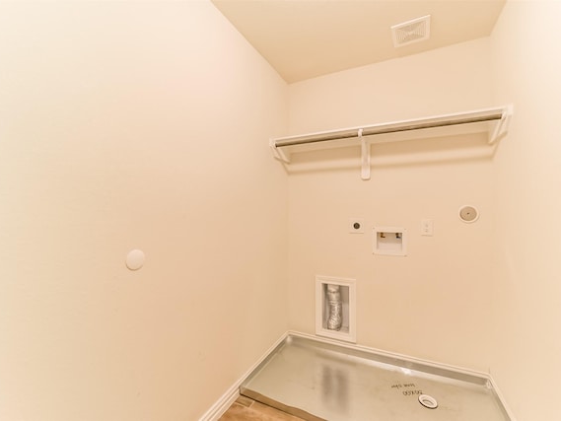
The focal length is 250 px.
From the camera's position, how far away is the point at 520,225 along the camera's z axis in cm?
121

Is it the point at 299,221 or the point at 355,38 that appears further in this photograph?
the point at 299,221

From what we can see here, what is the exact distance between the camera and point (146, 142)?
103 cm

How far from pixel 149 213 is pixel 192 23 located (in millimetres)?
994

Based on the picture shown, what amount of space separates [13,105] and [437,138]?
2.11 m

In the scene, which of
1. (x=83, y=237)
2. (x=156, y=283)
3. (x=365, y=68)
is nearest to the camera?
(x=83, y=237)

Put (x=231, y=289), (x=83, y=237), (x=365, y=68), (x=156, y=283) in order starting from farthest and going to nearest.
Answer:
1. (x=365, y=68)
2. (x=231, y=289)
3. (x=156, y=283)
4. (x=83, y=237)

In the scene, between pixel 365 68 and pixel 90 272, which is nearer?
pixel 90 272

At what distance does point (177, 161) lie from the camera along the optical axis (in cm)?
117

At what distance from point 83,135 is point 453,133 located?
200cm

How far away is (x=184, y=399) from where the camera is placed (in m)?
1.20

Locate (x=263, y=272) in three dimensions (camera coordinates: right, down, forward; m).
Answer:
(-0.12, 0.46, 1.83)

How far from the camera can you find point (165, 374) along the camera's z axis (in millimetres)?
1109

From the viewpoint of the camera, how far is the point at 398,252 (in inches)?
71.0

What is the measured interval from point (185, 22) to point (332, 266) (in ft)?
6.05

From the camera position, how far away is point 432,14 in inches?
55.9

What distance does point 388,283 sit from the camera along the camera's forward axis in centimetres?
183

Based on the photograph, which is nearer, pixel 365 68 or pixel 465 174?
pixel 465 174

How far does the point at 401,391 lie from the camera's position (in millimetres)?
1533

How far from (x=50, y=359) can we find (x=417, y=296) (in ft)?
6.45

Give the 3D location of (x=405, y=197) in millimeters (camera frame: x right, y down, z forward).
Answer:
(926, -94, 1785)

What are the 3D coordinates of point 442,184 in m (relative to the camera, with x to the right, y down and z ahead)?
(1.13, -0.18, 1.69)

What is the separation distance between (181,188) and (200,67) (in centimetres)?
66
